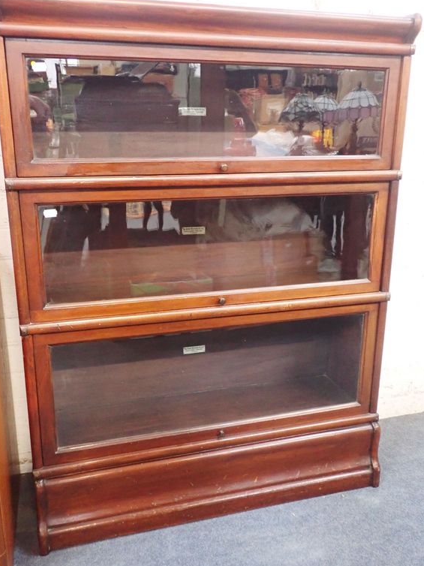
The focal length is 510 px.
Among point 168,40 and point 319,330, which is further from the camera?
point 319,330

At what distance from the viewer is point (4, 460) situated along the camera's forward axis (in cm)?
145

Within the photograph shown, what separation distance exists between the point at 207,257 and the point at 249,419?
0.53 metres

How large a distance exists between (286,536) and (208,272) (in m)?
0.84

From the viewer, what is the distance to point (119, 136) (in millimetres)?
1401

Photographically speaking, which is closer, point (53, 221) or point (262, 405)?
point (53, 221)

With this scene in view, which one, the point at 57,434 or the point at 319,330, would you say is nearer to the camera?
the point at 57,434

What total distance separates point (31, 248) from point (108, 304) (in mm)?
249

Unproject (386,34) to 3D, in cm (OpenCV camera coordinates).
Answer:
(48, -68, 139)

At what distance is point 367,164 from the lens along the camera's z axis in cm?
148

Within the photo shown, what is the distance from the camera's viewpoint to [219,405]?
1.72 meters

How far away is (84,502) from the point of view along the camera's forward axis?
4.90 feet

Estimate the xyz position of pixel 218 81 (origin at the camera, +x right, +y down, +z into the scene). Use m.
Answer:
(0.02, -0.55, 1.37)

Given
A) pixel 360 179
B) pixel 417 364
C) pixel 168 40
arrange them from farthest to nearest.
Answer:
pixel 417 364
pixel 360 179
pixel 168 40

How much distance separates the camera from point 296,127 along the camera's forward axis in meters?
1.51

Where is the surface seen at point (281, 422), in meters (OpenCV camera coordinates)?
(0.22, 0.45, 1.64)

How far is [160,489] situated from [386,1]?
1.83 meters

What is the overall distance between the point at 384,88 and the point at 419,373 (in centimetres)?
130

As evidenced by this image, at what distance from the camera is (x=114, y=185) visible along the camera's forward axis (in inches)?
50.7

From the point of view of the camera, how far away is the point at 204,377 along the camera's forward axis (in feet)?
6.02

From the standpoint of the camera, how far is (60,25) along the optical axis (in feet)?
3.84

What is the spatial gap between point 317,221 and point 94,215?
0.71m

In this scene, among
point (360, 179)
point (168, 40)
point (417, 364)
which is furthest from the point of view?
point (417, 364)
